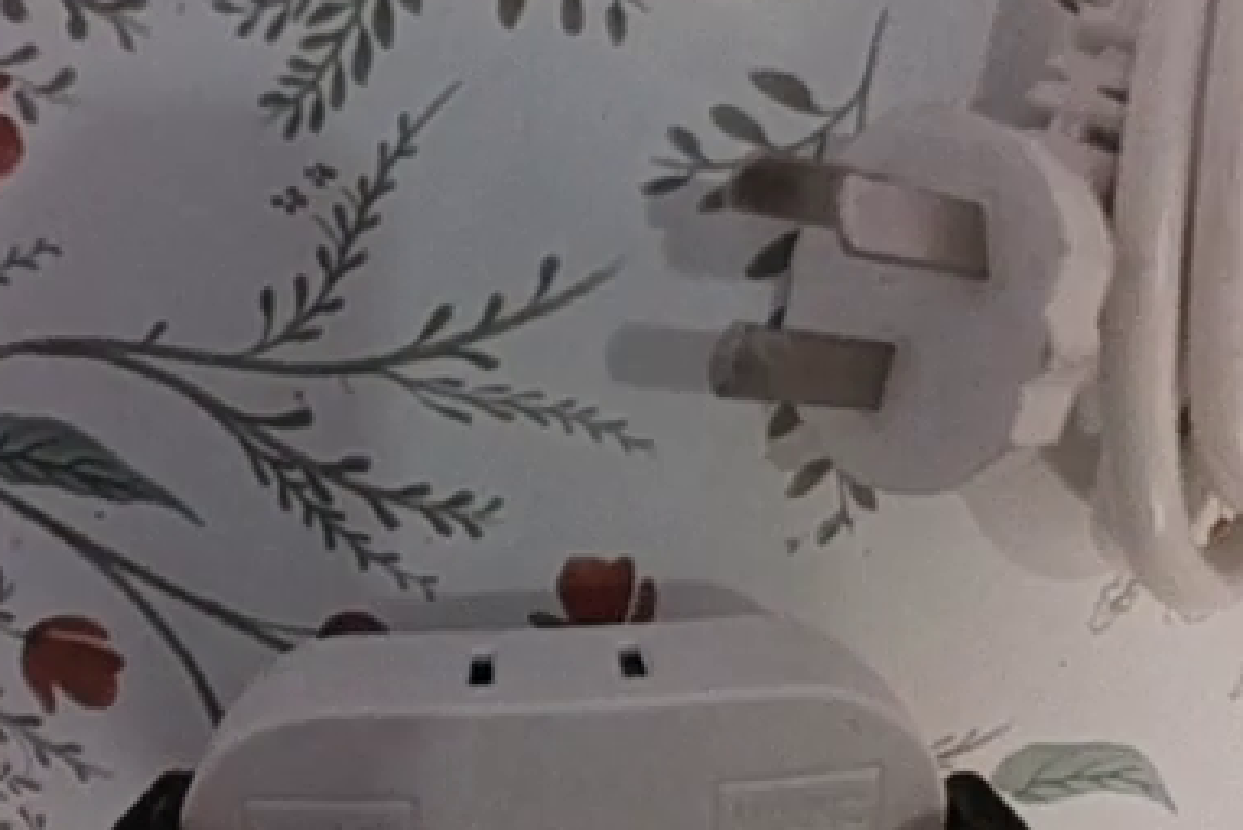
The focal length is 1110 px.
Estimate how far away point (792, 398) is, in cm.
10.6
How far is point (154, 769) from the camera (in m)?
0.108
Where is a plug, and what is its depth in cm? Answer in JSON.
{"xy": [935, 353], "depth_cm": 9.2}
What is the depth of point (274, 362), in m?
0.107
